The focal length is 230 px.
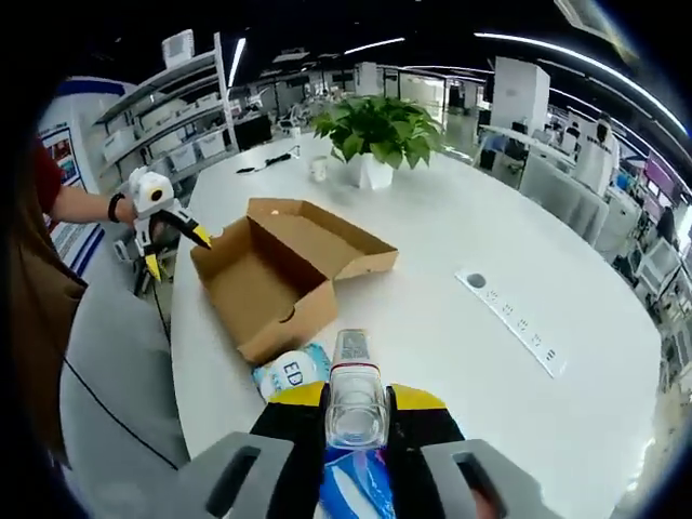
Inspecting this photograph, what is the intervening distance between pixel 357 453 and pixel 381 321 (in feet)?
0.690

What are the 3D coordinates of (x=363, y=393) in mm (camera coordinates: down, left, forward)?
(50, -3, 91)

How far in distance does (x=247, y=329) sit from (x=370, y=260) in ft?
0.771

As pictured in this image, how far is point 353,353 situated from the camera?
131 millimetres

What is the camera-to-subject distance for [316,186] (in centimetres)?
71.4

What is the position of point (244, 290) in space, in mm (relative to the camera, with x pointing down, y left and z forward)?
(21, 219, 409)

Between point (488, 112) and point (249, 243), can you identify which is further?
point (488, 112)

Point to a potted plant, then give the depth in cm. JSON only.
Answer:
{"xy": [378, 130], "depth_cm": 51.1}

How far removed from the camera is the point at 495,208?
0.607 m

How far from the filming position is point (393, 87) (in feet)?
14.752

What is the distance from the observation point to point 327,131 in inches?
21.97

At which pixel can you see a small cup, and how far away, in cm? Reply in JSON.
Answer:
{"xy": [317, 168], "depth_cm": 70.6}

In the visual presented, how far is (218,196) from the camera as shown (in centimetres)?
76.3

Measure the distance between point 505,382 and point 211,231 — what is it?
0.792 meters

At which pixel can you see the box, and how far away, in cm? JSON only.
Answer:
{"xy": [276, 270], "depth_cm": 44.1}

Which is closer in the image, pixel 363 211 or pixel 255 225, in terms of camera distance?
pixel 255 225

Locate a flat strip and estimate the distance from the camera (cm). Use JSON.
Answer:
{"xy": [519, 324], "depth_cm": 33.2}

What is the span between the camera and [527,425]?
0.214 m

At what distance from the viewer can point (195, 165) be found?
1596mm

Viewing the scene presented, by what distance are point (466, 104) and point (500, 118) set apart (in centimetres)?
116.8

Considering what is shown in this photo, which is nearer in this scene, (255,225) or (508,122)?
(255,225)
